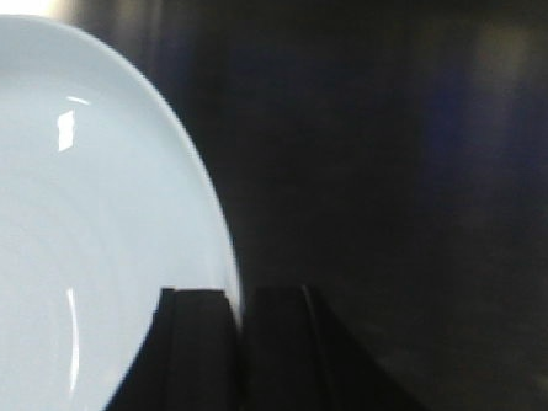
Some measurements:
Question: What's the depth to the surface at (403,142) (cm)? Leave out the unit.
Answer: 34

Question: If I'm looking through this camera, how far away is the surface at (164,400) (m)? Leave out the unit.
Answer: 0.09

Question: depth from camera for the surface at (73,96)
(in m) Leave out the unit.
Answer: 0.16

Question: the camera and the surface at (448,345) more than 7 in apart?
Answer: Yes.

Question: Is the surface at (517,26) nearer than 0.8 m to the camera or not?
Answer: Yes.

